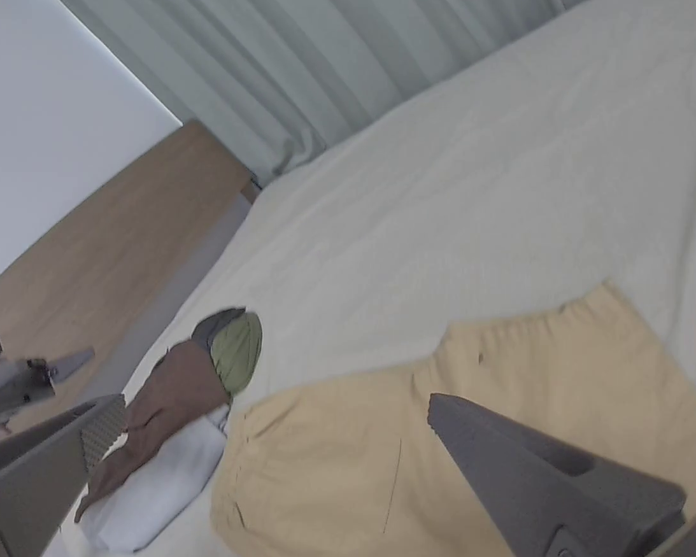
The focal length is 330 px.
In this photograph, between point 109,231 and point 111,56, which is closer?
point 109,231

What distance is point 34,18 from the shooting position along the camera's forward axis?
0.728 metres

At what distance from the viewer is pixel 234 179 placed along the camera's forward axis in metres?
1.349

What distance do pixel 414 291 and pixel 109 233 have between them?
3.183 feet

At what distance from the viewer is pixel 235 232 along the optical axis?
3.929 ft

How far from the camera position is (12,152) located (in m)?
0.692

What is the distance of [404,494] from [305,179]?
104.7 cm

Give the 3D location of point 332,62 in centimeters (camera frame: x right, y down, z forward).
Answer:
(-2.6, -74.0, 100.4)

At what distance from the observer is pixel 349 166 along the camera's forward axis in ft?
3.108

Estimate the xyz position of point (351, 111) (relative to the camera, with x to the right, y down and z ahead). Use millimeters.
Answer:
(30, -623, 1161)

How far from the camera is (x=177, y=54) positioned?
1.025m

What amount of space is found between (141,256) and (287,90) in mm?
820

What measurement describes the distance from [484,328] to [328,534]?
210mm

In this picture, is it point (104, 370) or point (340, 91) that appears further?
point (340, 91)

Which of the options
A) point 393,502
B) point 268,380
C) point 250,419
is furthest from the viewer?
point 268,380

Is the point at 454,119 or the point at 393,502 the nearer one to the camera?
the point at 393,502

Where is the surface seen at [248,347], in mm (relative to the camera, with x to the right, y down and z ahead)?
(-170, 124, 559)

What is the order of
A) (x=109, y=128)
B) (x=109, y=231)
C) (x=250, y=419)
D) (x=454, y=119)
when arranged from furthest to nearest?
1. (x=109, y=128)
2. (x=109, y=231)
3. (x=454, y=119)
4. (x=250, y=419)

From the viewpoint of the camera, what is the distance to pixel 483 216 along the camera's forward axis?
0.445 metres

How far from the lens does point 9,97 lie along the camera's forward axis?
2.218ft

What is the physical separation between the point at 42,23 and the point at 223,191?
3.824 ft

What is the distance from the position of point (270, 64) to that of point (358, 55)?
1.086 feet

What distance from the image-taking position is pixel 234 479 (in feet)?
1.060
